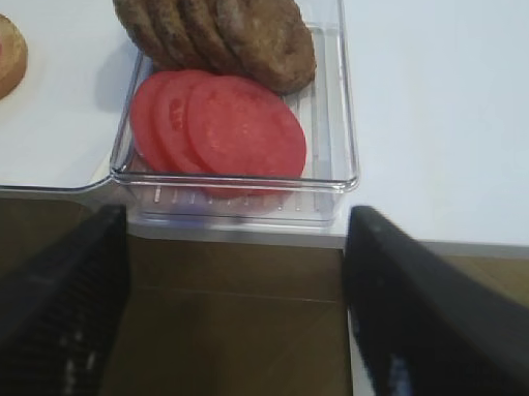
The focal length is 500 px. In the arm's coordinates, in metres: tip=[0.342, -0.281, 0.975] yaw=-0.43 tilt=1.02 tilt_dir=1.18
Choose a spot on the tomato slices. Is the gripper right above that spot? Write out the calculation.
Tomato slices: pixel (221, 125)
Where the gripper would land: (254, 382)
Error right in the image ≈ -0.016 m
Error up in the image ≈ 0.130 m
Image right, in the arm's axes = (cos(yaw), sin(yaw)) = (cos(-0.43), sin(-0.43)) = (0.909, -0.417)
Image up, in the arm's axes = (-sin(yaw), cos(yaw)) = (0.417, 0.909)
Move = error right × image right + error up × image up = -0.016 × (0.909, -0.417) + 0.130 × (0.417, 0.909) = (0.040, 0.125) m
Goal = tip + move = (0.342, -0.281) + (0.040, 0.125) = (0.382, -0.156) m
Distance to move = √(0.040² + 0.125²) = 0.131 m
Lined up (within 0.02 m)? 0.131 ≥ 0.02, so no
